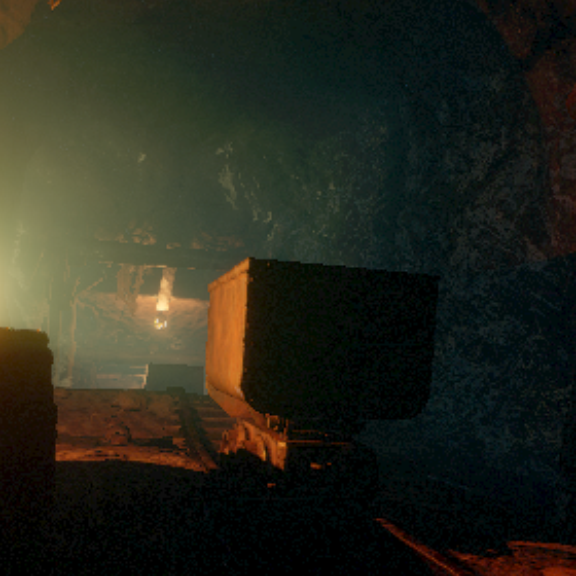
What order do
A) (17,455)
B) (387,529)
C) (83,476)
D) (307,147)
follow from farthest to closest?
(307,147) > (83,476) > (387,529) > (17,455)

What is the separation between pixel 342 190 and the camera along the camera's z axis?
10737 millimetres

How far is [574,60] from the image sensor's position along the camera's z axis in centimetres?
554

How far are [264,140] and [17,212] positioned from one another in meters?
3.96

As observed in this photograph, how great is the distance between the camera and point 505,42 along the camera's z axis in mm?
6038

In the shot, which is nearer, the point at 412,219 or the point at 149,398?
the point at 149,398

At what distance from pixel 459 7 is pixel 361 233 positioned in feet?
11.6

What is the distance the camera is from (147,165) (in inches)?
444

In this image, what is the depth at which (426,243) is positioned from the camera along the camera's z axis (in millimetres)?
8086

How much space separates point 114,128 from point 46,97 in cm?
106

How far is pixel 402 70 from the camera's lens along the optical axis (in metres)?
7.87

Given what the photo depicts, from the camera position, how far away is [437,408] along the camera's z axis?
24.0 feet

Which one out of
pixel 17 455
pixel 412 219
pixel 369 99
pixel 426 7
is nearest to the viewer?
pixel 17 455

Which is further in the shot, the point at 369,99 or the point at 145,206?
the point at 145,206

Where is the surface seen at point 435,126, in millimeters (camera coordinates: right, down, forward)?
(1611, -1724, 7815)

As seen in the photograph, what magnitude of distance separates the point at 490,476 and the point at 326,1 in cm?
493

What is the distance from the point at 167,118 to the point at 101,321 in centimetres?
875

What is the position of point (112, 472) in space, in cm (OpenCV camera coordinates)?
(-126, 132, 449)

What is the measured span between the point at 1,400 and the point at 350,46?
6.72 metres

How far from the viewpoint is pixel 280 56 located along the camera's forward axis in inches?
331

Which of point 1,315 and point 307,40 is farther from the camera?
point 307,40

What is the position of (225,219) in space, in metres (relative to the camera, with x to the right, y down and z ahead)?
(-1.24, -1.23, 12.97)

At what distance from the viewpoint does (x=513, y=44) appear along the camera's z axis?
584 cm
